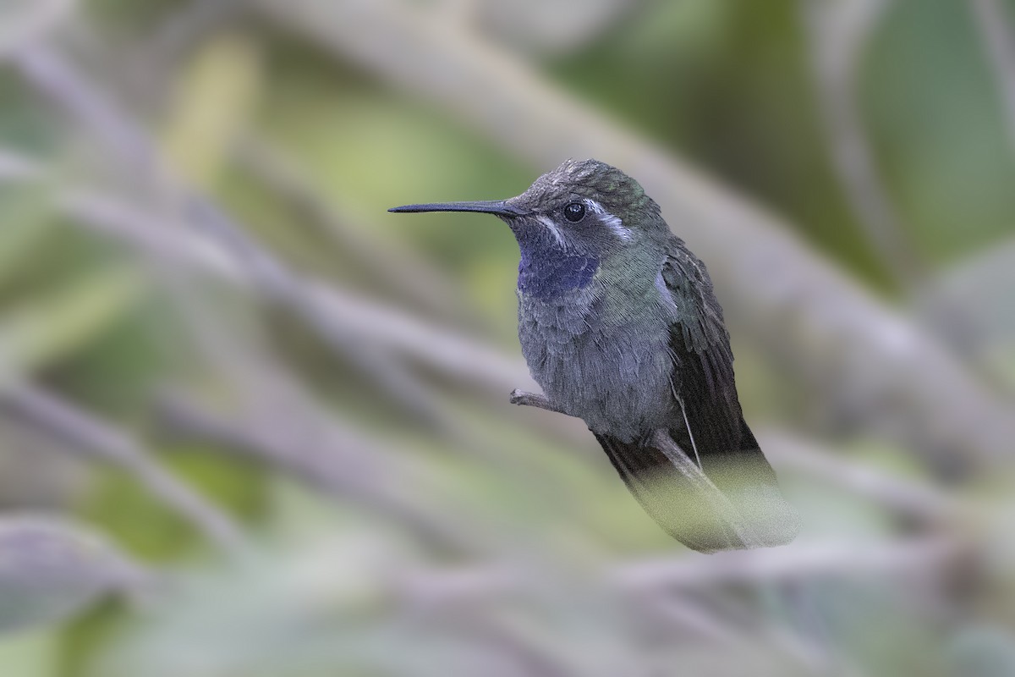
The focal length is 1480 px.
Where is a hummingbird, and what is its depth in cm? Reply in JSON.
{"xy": [635, 351], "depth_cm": 27.3}
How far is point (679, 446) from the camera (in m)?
0.27
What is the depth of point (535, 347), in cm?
27.2
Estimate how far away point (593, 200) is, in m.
0.26
